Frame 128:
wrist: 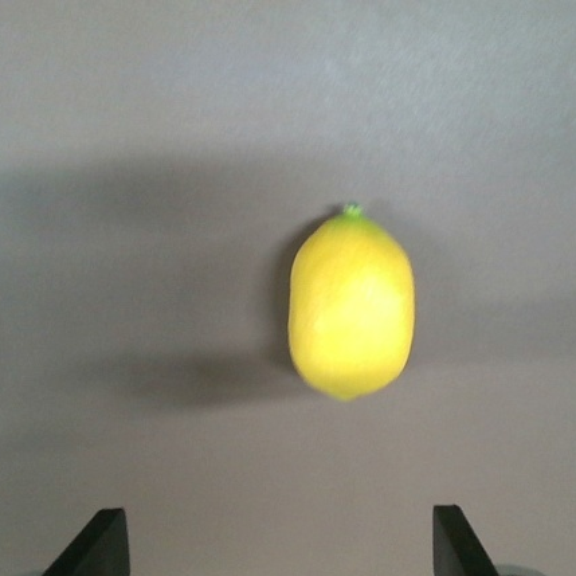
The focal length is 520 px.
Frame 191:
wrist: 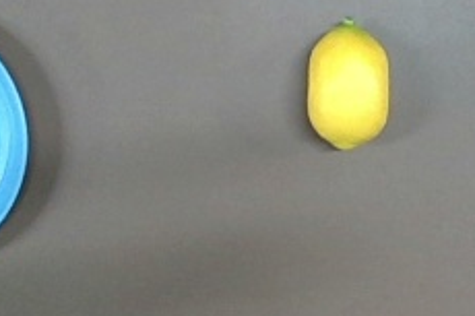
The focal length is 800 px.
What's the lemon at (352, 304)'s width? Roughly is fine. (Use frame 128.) Something like 2 inches.
